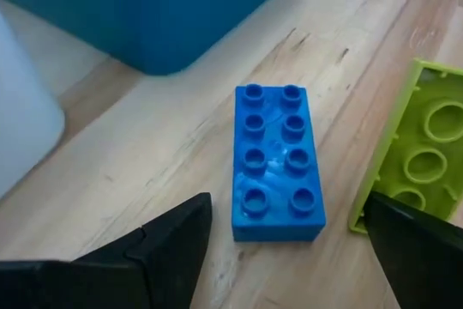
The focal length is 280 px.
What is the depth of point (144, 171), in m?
0.120
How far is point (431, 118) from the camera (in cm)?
9.0
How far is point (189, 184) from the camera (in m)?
0.118
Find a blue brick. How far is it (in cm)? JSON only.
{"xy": [276, 159], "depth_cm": 10.4}
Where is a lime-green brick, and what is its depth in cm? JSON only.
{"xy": [429, 136], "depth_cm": 9.0}
